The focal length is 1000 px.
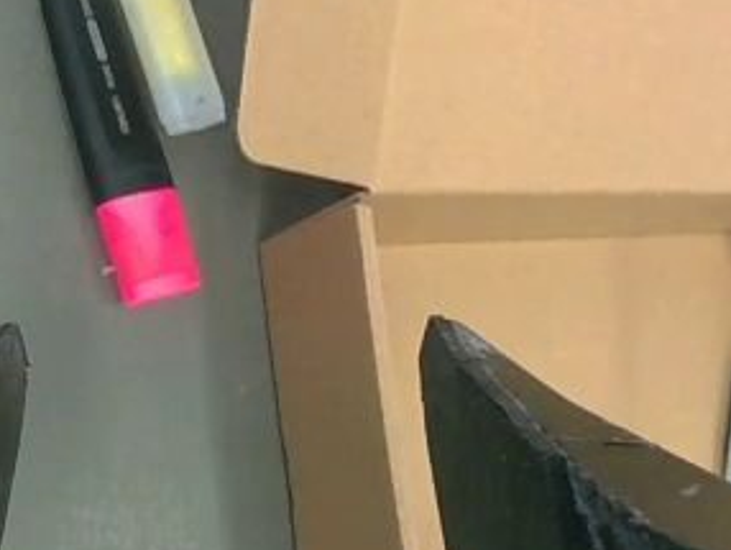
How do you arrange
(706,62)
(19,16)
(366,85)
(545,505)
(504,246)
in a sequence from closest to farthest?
(545,505), (366,85), (19,16), (706,62), (504,246)

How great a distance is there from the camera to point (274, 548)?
325mm

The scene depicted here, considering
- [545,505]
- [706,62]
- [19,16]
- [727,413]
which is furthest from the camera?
[727,413]

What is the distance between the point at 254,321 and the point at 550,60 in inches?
4.95

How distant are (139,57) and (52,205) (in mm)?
60

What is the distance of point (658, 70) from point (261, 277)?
149 mm

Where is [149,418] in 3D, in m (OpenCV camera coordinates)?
(-0.067, 0.045, 0.308)

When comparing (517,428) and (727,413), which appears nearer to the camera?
(517,428)

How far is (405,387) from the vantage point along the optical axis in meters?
0.362

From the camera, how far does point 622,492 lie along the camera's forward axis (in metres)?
0.089

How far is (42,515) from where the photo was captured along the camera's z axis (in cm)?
28.3

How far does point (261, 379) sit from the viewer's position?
0.333 m

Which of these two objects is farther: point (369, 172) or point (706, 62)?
point (706, 62)

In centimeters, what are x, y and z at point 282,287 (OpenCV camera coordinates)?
(-2.8, 0.4, 32.8)

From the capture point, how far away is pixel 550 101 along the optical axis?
0.322 m

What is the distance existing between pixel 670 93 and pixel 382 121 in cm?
12.1

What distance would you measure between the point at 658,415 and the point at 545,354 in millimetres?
64

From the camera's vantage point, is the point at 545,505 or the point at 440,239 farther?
the point at 440,239

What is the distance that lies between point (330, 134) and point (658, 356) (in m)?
0.227

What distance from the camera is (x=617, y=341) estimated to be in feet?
1.413

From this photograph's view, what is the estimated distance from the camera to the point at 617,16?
1.077 feet

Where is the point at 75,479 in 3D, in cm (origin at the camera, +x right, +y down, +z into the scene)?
(-8.6, 6.1, 29.1)

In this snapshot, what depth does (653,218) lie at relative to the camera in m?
0.411
